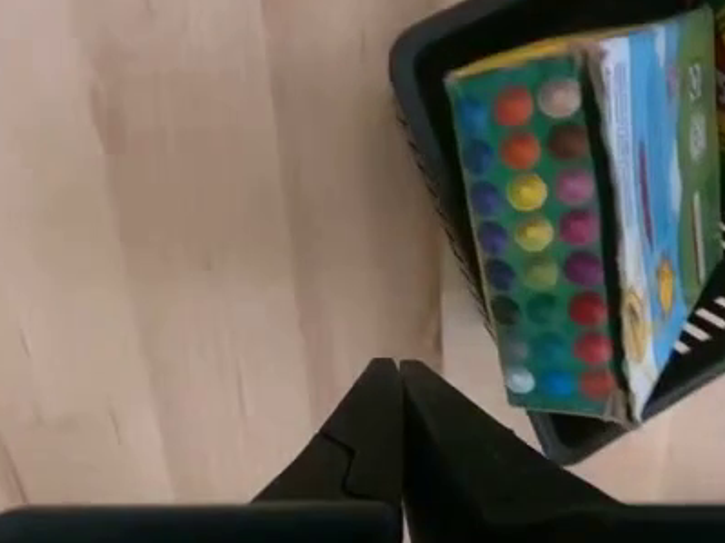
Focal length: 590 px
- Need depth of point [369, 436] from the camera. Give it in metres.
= 0.073
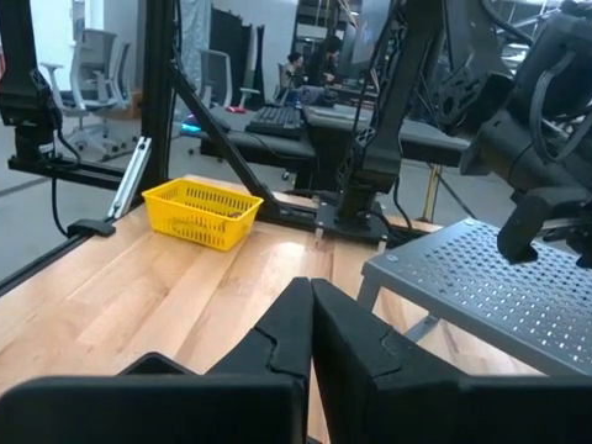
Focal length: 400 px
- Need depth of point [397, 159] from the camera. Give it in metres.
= 0.635
